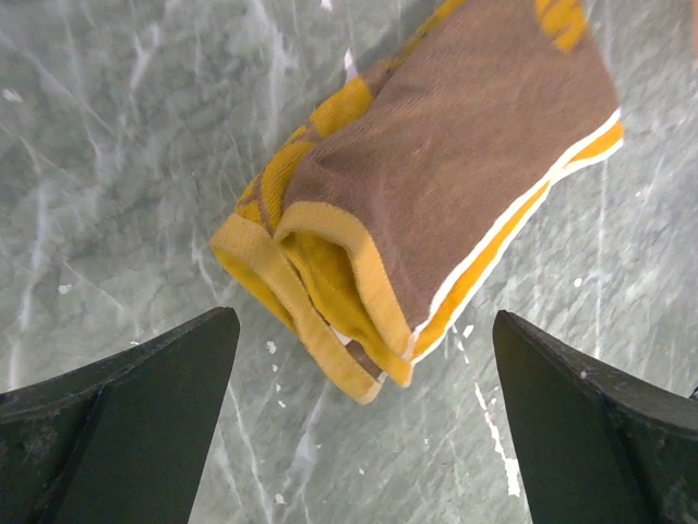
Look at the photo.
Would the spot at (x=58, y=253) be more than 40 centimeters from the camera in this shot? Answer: No
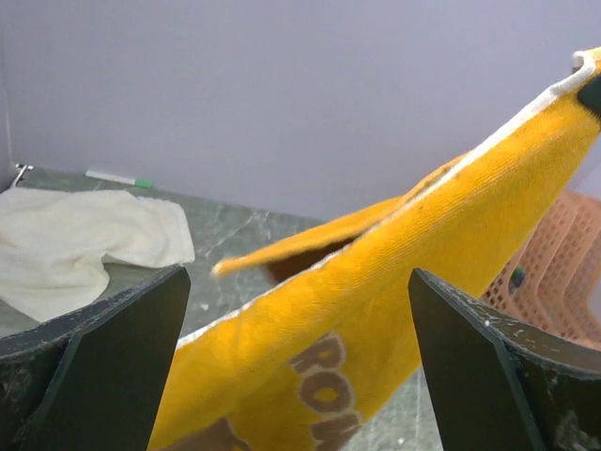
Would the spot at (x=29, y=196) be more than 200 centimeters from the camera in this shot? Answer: No
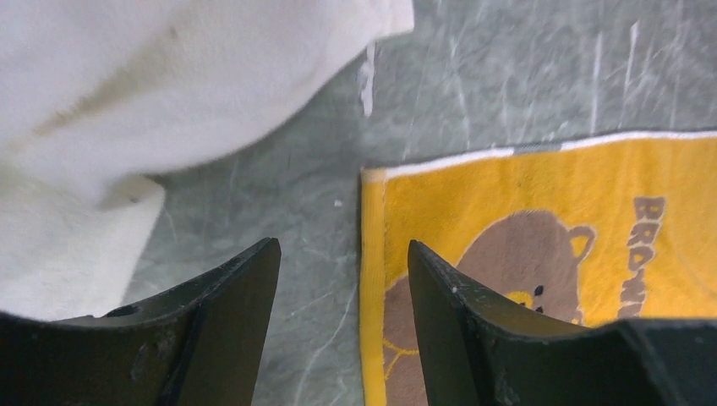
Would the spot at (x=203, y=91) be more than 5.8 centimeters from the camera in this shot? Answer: Yes
